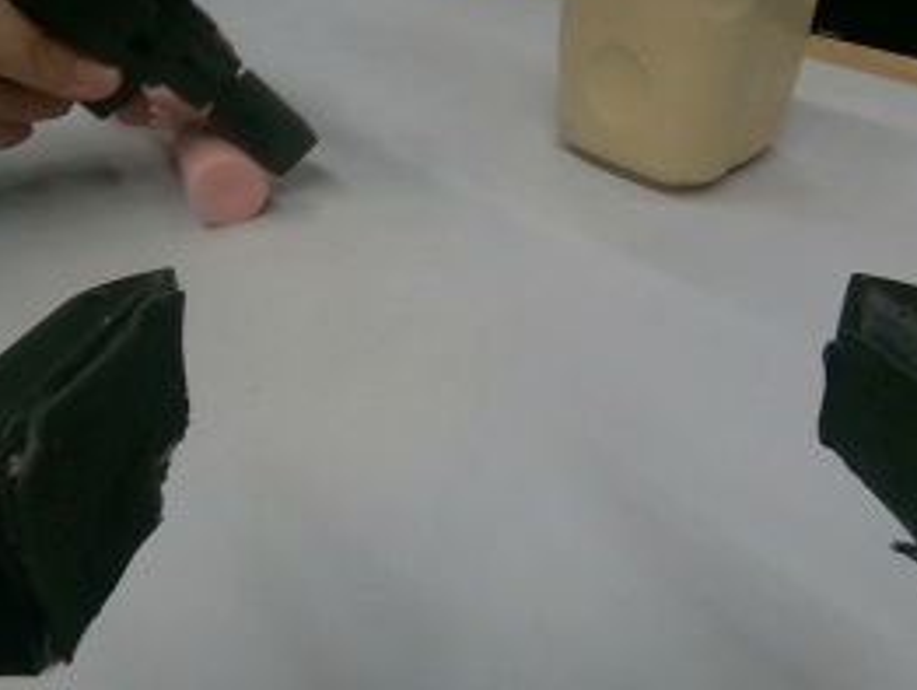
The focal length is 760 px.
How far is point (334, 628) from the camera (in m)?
0.171
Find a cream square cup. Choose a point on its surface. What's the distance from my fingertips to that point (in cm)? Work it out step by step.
Where the fingertips would meet: pixel (485, 313), depth ≈ 11.2 cm
Cream square cup: pixel (691, 15), depth ≈ 26.9 cm
Forward = object depth − fingertip depth = 26.9 − 11.2 = 15.7 cm
Right of the fingertips ≈ 8.5 cm
Down from the fingertips ≈ -9.6 cm
Distance = √(forward² + right² + down²) = √(15.7² + 8.5² + (-9.6)²) = 20.3 cm
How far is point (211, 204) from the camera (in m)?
0.304
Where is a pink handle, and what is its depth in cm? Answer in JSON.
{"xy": [218, 183], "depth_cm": 30.2}
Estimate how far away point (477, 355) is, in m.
0.242
